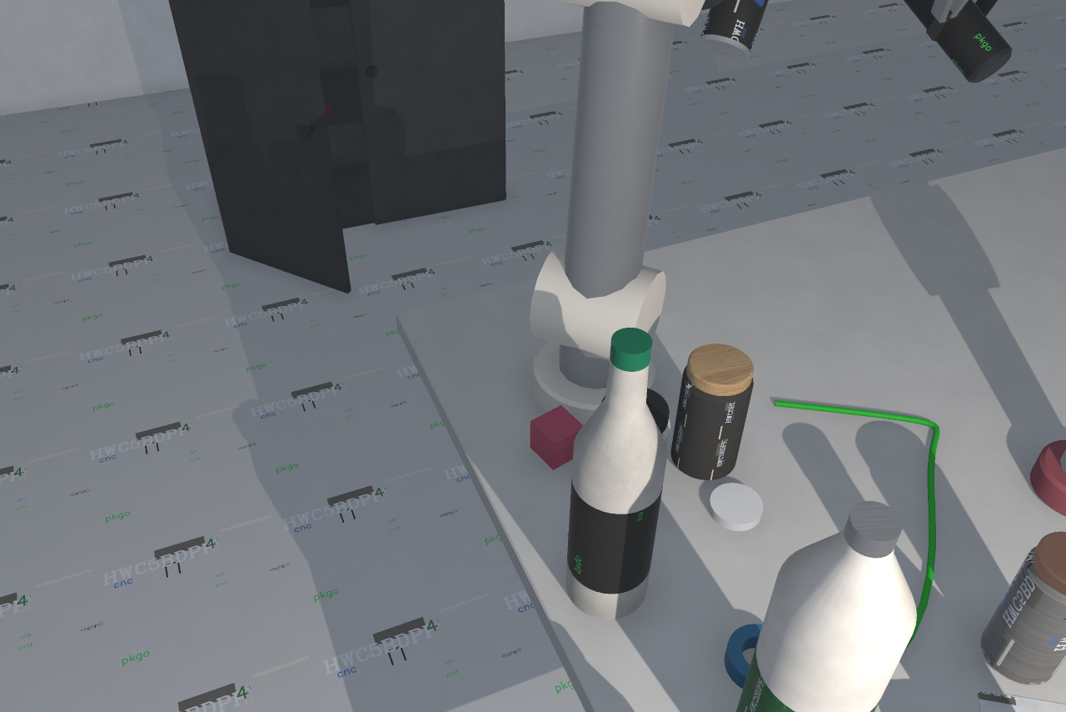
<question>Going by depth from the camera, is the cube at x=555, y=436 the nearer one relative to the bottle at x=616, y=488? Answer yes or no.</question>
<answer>no</answer>
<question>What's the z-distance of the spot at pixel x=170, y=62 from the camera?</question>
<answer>approximately 299.6 centimeters</answer>
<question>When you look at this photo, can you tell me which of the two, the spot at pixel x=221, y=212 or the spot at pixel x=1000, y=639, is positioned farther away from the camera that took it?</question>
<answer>the spot at pixel x=221, y=212</answer>
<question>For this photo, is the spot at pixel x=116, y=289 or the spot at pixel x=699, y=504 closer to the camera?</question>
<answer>the spot at pixel x=699, y=504</answer>
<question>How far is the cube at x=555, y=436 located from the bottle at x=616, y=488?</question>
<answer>approximately 23.8 centimeters</answer>
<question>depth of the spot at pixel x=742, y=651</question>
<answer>approximately 84.3 centimeters</answer>
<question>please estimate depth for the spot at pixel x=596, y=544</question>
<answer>approximately 80.1 centimeters</answer>
